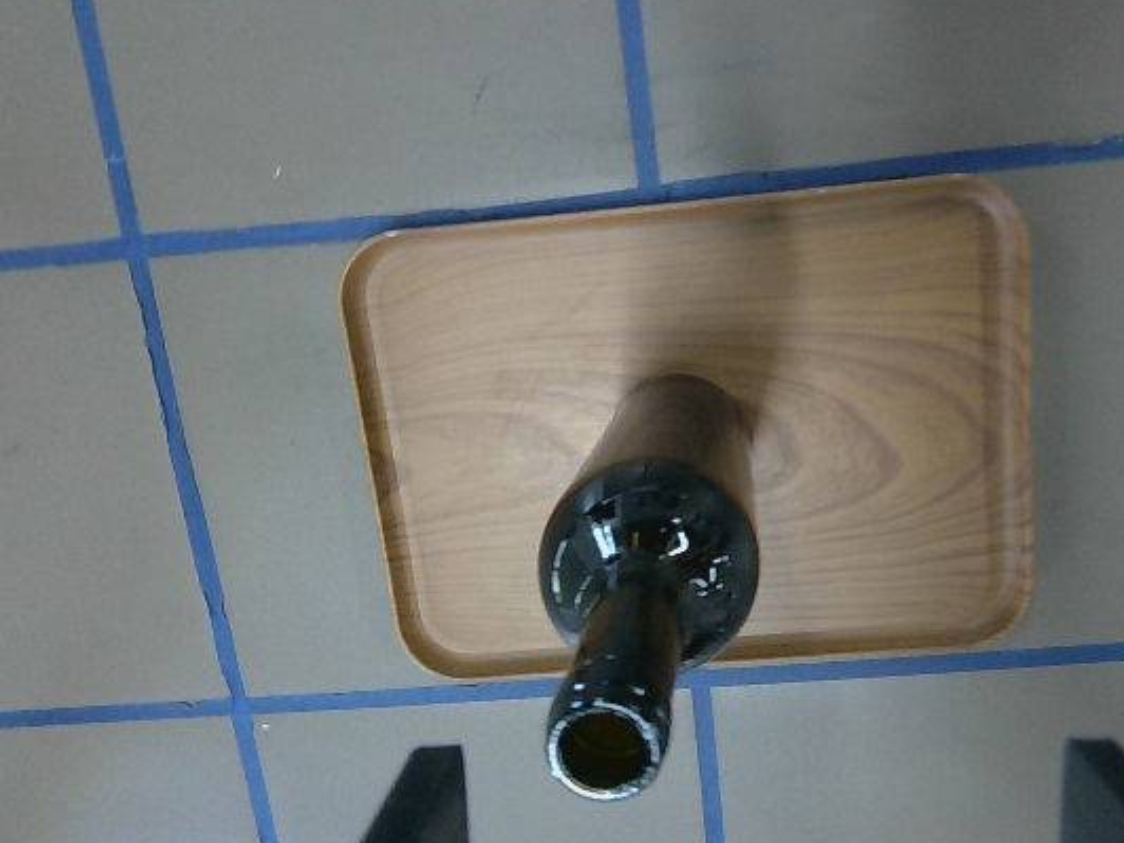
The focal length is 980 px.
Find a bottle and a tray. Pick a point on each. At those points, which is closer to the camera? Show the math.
Bottle: at (649, 560), depth ~ 28.8 cm
Tray: at (860, 311), depth ~ 44.5 cm
Depths: 28.8 < 44.5
Closer: bottle
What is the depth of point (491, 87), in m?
0.43
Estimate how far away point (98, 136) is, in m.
0.45
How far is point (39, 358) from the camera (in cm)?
47.3
